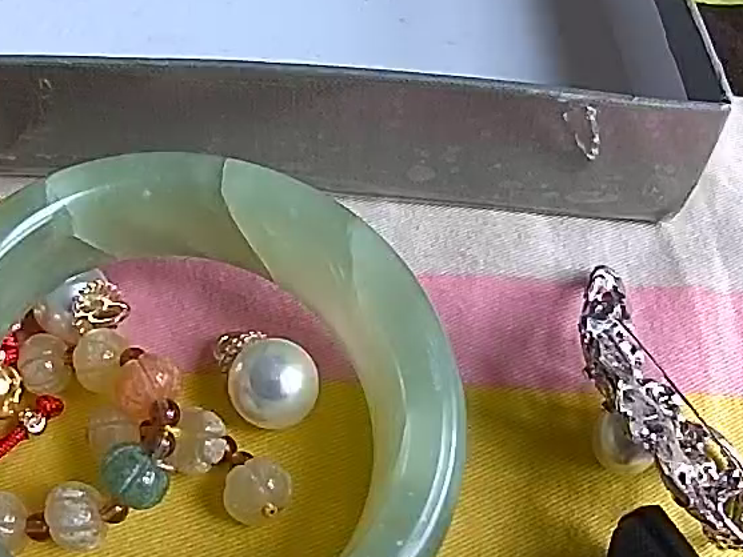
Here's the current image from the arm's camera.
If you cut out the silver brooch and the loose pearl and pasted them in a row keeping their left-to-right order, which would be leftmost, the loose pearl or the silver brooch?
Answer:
the loose pearl
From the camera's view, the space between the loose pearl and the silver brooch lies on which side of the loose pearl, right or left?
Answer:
right
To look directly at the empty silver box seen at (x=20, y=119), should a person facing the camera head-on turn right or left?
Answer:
right
